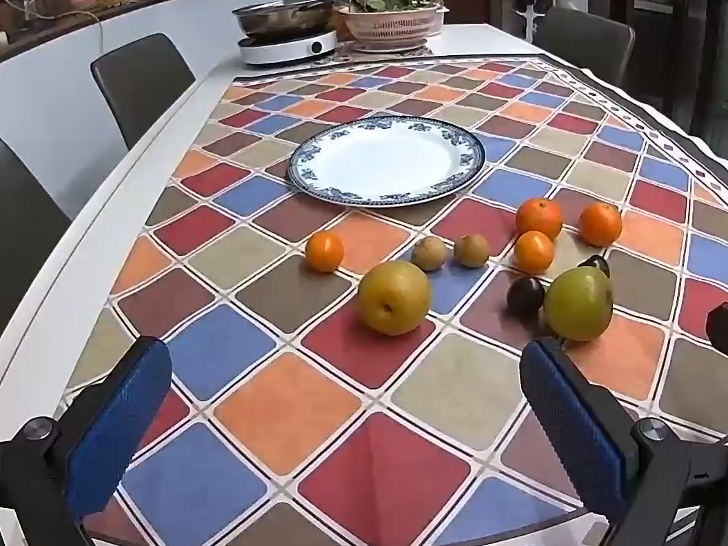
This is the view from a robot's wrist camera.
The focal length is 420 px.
<question>Would sliding the small orange @ 600,222 rightward in the image start closing the horizontal gap to the large yellow fruit @ 393,291?</question>
<answer>no</answer>
<question>Sweeping your eyes left to right across the picture, which one do you see second, the small orange @ 600,222 or the large yellow fruit @ 393,291?</question>
<answer>the small orange</answer>
